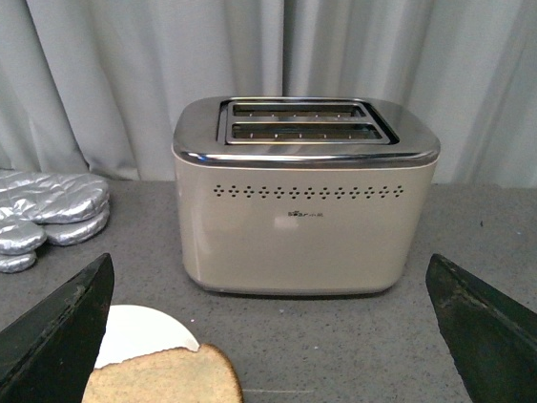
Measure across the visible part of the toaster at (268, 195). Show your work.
Real size ~ 22.9 cm
Opposite edges: (178, 194), (425, 198)
Apparent size = sqrt((425 - 178)**2 + (198 - 194)**2) = 247 px
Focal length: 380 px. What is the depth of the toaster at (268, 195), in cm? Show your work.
Distance = focal length * real size / apparent size = 380 * 22.9 / 247 = 35.2 cm
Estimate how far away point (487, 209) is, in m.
0.56
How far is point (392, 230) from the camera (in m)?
0.36
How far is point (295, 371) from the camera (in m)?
0.34
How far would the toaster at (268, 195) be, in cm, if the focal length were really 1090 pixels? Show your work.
Distance = focal length * real size / apparent size = 1090 * 22.9 / 247 = 101.1 cm
